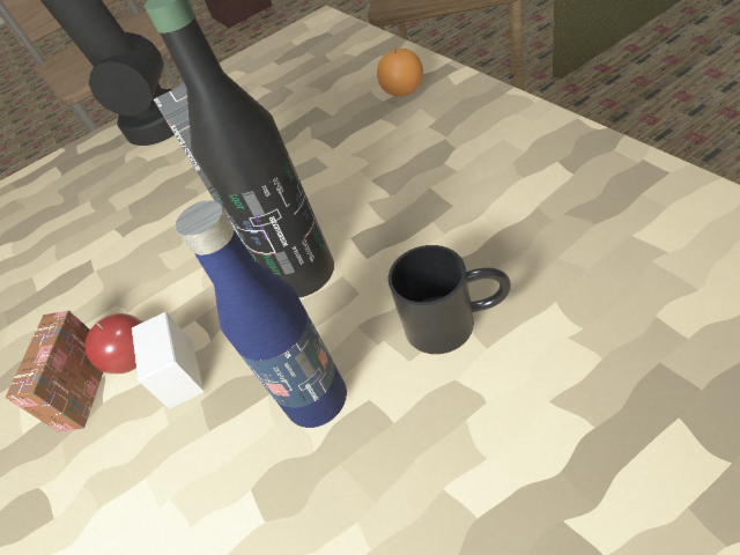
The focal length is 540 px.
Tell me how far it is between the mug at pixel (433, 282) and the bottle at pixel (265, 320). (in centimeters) It comes to 19.9cm.
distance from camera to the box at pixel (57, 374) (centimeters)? 51.1cm, roughly.
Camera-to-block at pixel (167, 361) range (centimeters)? Maybe 48.8cm.
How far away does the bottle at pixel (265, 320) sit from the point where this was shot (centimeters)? 36.8cm or so.
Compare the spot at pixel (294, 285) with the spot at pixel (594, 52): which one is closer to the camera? the spot at pixel (294, 285)
